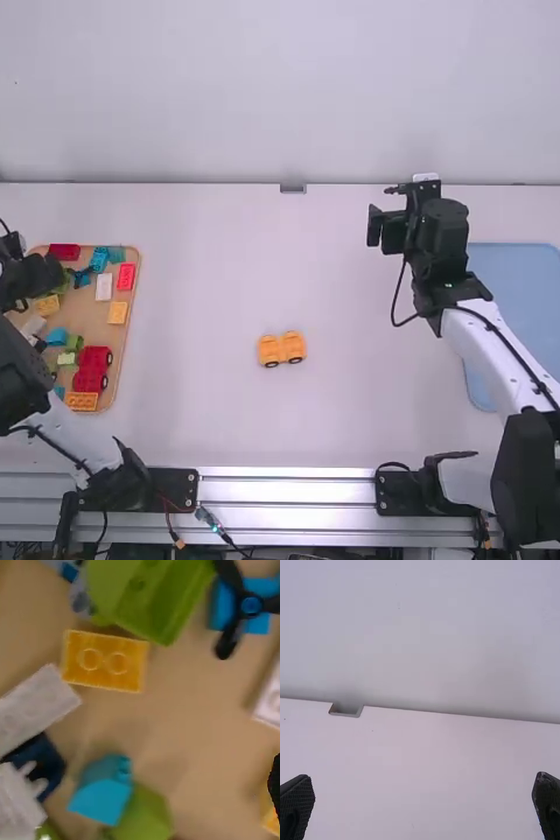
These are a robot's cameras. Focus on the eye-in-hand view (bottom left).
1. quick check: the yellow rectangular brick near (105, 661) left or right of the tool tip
I'd say left.
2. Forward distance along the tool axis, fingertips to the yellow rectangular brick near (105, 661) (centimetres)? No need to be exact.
I'd say 9cm.
